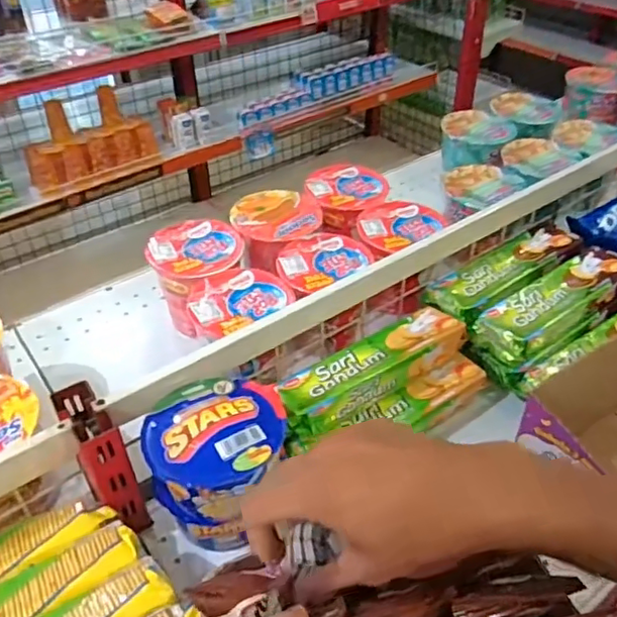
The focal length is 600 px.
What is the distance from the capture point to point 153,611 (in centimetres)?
40.5

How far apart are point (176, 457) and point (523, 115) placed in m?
0.75

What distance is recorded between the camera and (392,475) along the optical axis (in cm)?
28.5

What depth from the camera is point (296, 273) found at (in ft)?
2.05

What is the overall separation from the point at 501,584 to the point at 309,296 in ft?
1.03

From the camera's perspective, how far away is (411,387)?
59.6 cm

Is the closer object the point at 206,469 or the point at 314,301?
the point at 206,469

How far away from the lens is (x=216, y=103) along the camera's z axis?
6.943ft

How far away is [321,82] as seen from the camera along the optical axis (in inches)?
74.52

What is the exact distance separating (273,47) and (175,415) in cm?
191.4

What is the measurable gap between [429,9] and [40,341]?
198.8 centimetres

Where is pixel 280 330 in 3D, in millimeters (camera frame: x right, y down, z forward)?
(-27, 21, 569)

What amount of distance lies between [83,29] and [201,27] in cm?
31.8

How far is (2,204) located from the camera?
1.53 meters

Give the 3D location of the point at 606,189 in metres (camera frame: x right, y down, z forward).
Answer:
(0.433, -0.173, 0.870)

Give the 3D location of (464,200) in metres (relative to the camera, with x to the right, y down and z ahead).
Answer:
(0.187, -0.130, 0.721)

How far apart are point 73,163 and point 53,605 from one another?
4.541ft

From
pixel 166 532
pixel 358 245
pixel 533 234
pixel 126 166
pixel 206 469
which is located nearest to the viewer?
pixel 206 469

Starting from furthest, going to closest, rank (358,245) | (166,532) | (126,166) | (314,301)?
1. (126,166)
2. (358,245)
3. (314,301)
4. (166,532)

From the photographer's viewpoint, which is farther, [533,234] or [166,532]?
[533,234]

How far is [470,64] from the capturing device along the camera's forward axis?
2047 millimetres

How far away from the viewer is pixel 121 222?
2.12 metres

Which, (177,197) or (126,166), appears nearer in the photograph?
(126,166)
